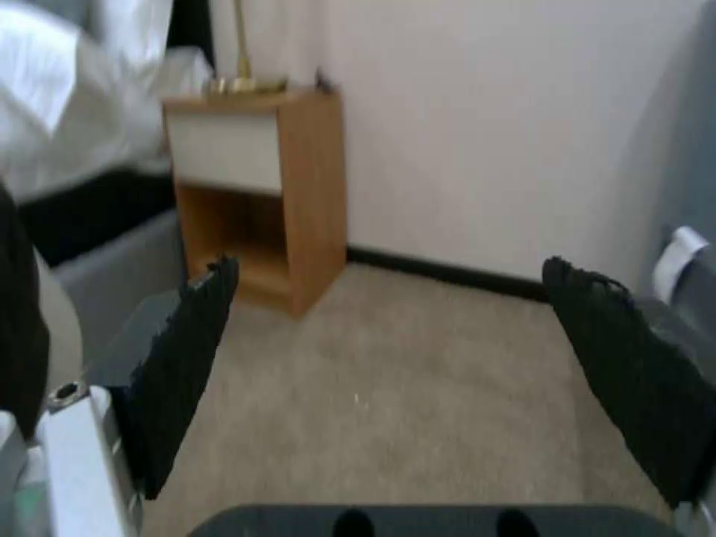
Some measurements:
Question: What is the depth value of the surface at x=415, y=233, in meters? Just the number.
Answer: 1.114

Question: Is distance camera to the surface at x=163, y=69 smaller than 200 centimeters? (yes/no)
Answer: Yes.

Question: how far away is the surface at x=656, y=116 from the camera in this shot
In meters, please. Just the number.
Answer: 0.798

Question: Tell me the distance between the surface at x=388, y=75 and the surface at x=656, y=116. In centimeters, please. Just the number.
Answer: 63.8

